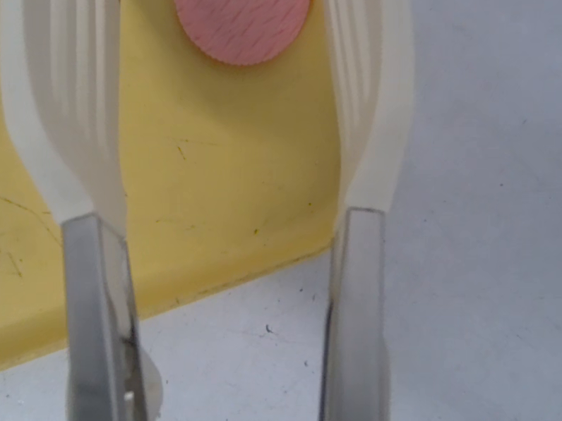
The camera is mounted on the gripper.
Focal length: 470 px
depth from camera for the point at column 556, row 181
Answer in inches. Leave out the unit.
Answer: 6.9
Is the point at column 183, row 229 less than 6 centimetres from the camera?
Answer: No.
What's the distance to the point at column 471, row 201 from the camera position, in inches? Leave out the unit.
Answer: 6.7
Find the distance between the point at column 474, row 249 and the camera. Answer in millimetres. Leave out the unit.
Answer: 171
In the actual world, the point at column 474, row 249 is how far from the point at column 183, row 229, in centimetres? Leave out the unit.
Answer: 10.0
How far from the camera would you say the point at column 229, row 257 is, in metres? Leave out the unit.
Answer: 0.153
